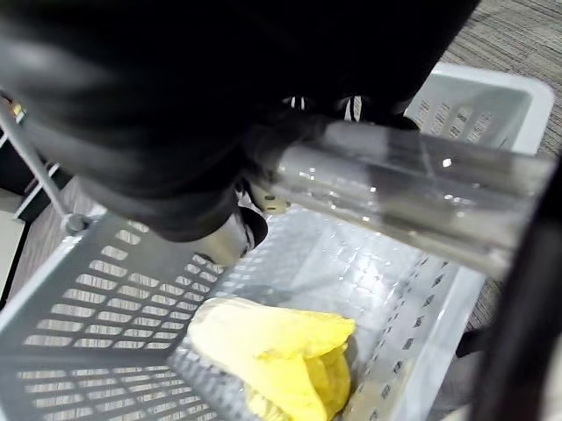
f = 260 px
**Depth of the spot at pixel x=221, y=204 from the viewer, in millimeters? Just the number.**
79

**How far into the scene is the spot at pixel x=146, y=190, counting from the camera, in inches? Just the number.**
2.4

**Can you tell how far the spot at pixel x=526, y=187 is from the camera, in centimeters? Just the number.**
4.6

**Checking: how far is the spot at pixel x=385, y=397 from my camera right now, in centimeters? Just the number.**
15.0

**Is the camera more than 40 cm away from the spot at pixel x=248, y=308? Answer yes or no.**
No.

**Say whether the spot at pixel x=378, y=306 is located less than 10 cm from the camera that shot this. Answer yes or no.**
No.

